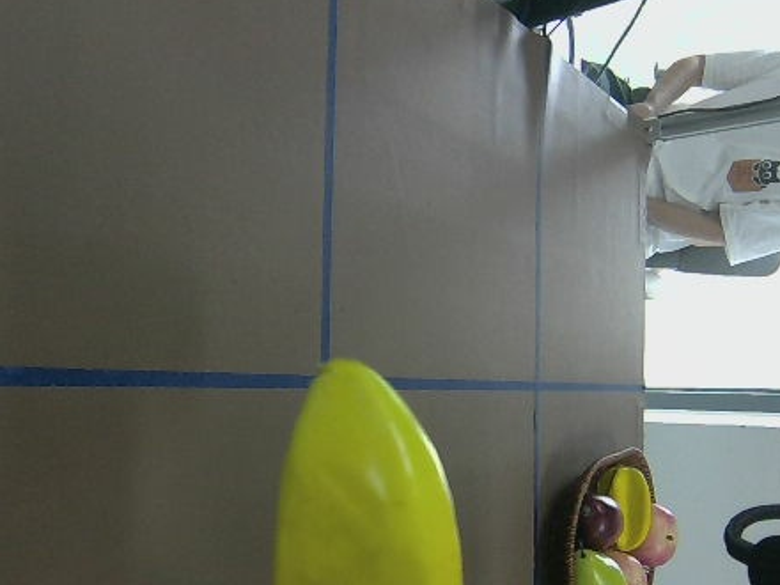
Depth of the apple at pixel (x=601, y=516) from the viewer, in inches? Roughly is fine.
37 inches

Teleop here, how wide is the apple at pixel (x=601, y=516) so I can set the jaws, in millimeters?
51 millimeters

